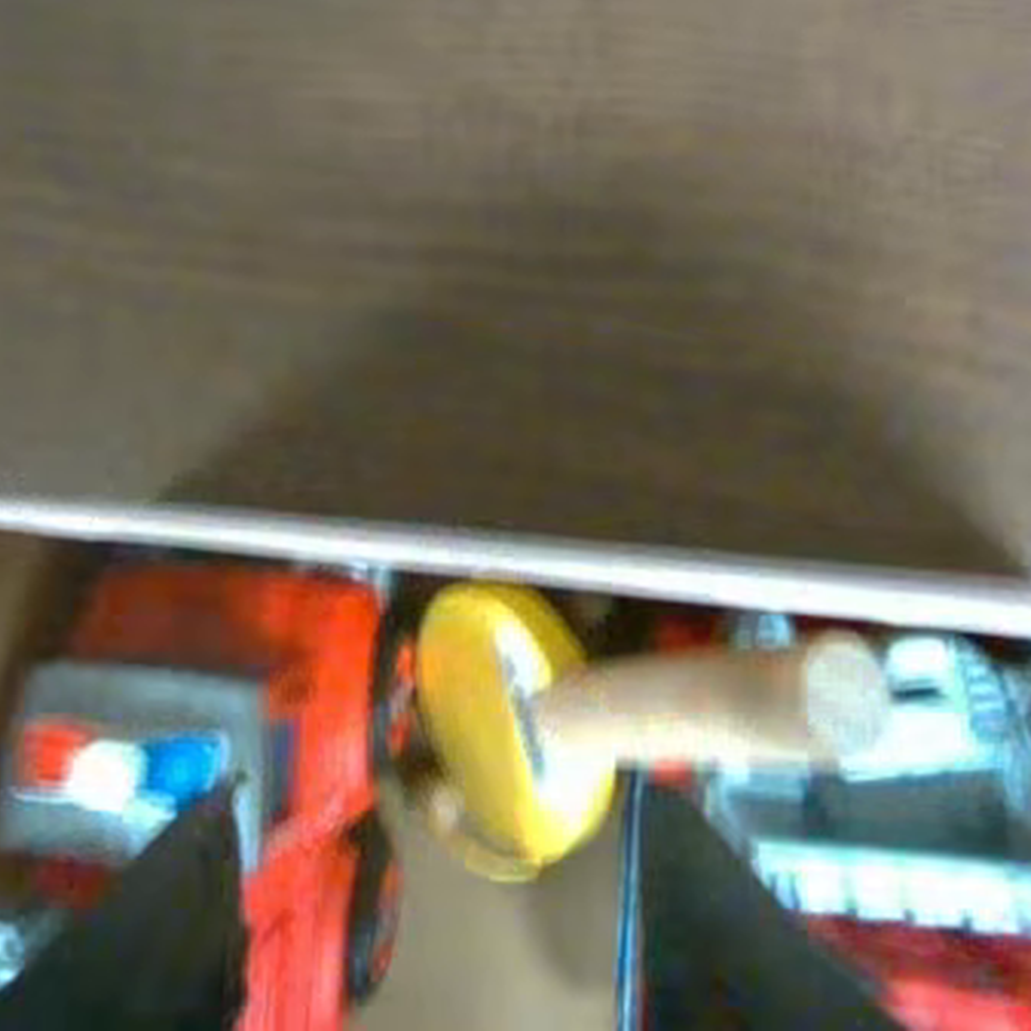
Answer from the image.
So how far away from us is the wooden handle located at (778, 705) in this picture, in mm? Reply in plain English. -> Seen from the camera, the wooden handle located at (778, 705) lies at a depth of 116 mm.
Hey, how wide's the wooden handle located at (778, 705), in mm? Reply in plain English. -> A gripper closing on the wooden handle located at (778, 705) needs an opening of about 14 mm.
